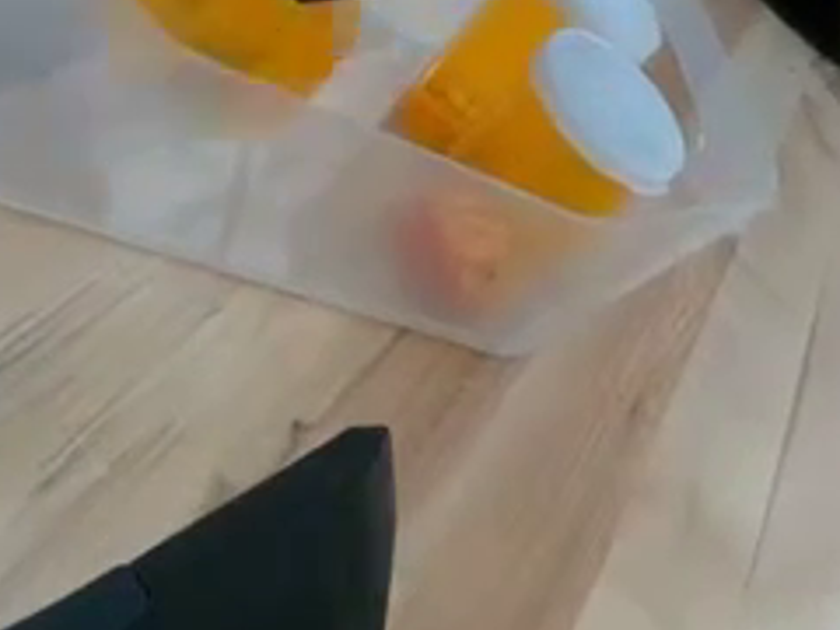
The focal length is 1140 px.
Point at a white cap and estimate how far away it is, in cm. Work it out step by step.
Position in the image: (607, 106)
Opposite edges: (545, 47), (677, 178)
Size in the image = sqrt((677 - 545)^2 + (178 - 47)^2) = 186 px
Real size ≈ 4.4 cm
Depth = focal length * real size / size in the image = 1140 * 4.4 / 186 = 27.0 cm
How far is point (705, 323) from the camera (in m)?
0.394
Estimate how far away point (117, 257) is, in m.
0.236
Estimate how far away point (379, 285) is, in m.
0.265
